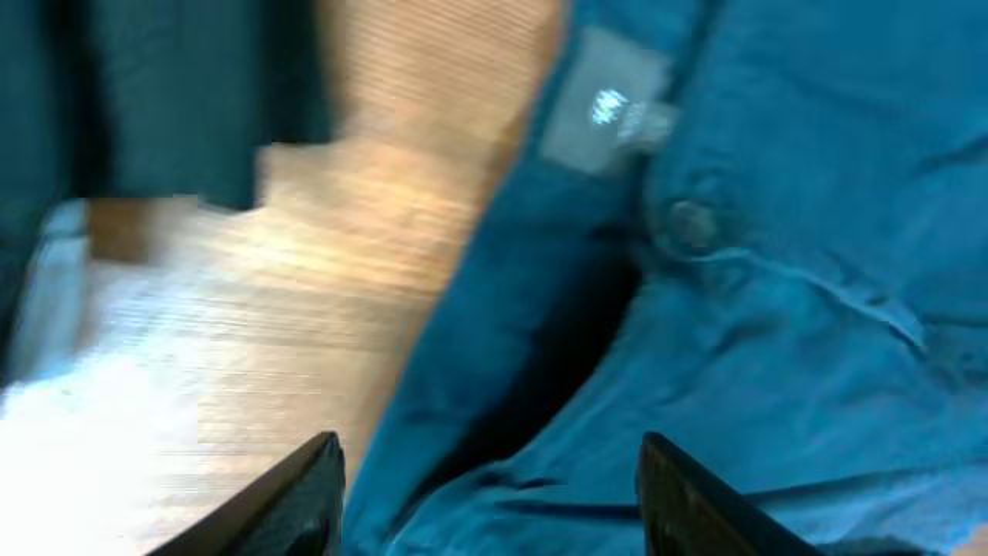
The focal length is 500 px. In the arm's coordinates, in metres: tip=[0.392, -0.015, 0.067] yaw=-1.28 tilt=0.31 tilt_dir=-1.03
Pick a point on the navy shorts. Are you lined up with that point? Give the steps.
Navy shorts: pixel (803, 294)
Where the gripper would land: (419, 294)
Offset right in the image ~ 0.161 m
Offset up in the image ~ -0.016 m
Image right, in the arm's axes = (cos(yaw), sin(yaw)) = (cos(-1.28), sin(-1.28)) = (0.287, -0.958)
Image up, in the arm's axes = (-sin(yaw), cos(yaw)) = (0.958, 0.287)
Move = offset right * image right + offset up * image up = 0.161 * (0.287, -0.958) + (-0.016) * (0.958, 0.287) = (0.031, -0.159) m
Target = tip + move = (0.392, -0.015) + (0.031, -0.159) = (0.423, -0.174) m
Length of the move = sqrt(0.031**2 + (-0.159)**2) = 0.162 m
Lined up (within 0.02 m)? 0.162 >= 0.02, so no
